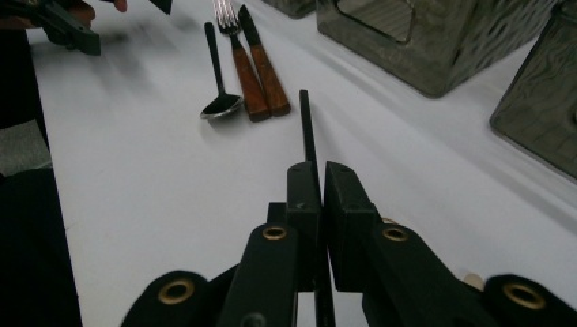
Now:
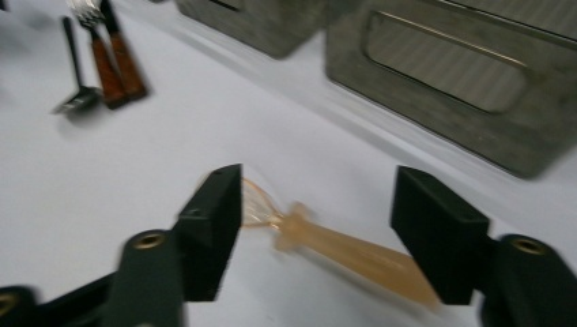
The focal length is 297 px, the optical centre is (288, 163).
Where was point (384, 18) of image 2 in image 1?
out of view
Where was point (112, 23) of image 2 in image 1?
[254, 36]
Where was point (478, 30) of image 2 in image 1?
out of view
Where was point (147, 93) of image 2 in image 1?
[290, 111]
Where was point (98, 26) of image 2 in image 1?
[239, 35]
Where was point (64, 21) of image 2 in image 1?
[206, 25]
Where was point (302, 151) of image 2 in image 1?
[465, 210]
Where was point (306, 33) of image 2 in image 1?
[465, 75]
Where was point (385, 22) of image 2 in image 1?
out of view
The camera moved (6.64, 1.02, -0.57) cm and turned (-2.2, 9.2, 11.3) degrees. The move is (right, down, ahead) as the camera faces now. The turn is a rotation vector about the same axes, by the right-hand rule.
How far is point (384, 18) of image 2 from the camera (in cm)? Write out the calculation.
In image 1: out of view, so can't triangulate
Estimated depth ~ 15.6 cm
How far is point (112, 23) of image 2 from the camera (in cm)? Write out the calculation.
In image 1: (254, 36)
Lens distortion: small
Corrected for the turn = (254, 36) rotated by (2.2, -9.2, -11.3) degrees = (176, 32)
Disparity in x = 176 - 112 = 64 px
Pixels from centre = 176 - 288 = -112 px
Depth = (focal length * move right - pixels from centre * move ahead) / disparity = (297 * 6.64 - (-112) * (-0.57)) / 64 = (1972.08 - 63.84) / 64 = 1908.24 / 64 = 29.8 cm
